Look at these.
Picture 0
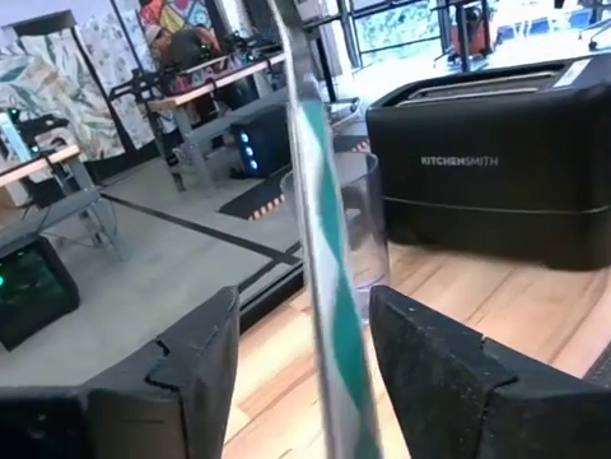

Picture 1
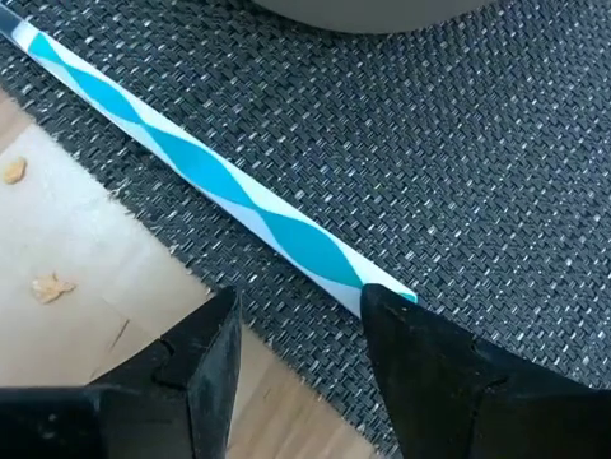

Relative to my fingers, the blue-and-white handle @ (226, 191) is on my left.
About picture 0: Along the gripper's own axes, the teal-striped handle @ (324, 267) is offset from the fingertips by 1 cm right, 1 cm up and 0 cm forward.
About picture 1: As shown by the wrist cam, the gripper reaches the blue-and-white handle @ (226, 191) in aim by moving up.
